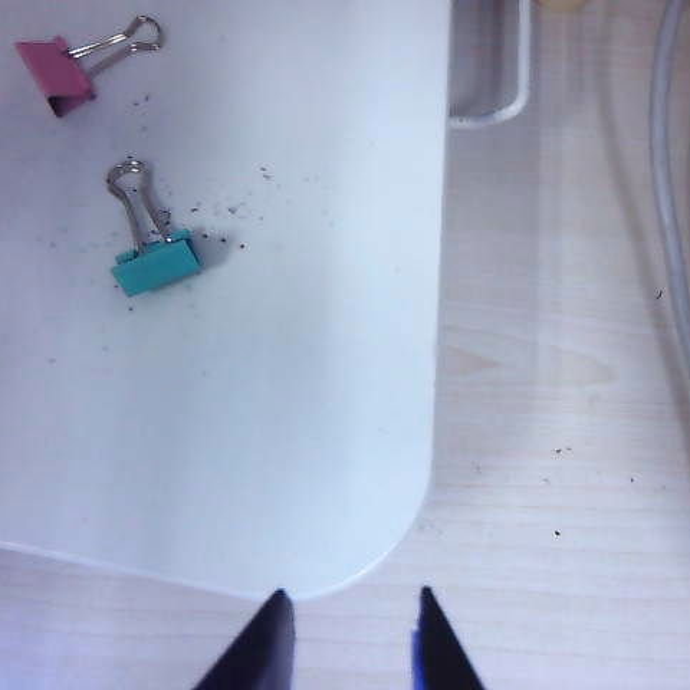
- For the next grasp on the teal clip at (161, 262), shift left or shift right?
- Left
- Lateral shift needed to align the end effector with the pink clip at (53, 63) in cm? Spell it out.
- Left by thirteen centimetres
- In the approach direction, what's the distance between the fingertips and the pink clip at (53, 63) in cm? Spell it out.
- Nineteen centimetres
- In the image seen by the wrist camera, must the arm shift upward or downward to aim at the pink clip at (53, 63)?
- Up
- depth of the teal clip at (161, 262)
I need it in cm. Spell it out.
- Twenty-two centimetres
